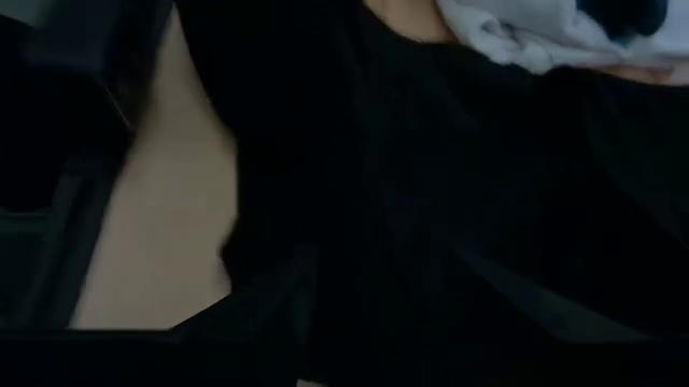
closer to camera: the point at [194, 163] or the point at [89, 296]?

The point at [89, 296]

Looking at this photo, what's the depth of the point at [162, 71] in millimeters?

Approx. 198mm

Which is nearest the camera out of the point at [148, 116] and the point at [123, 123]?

The point at [123, 123]

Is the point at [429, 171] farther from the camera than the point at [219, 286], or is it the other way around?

The point at [429, 171]

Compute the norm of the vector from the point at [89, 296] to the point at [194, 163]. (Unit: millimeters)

Approx. 74mm

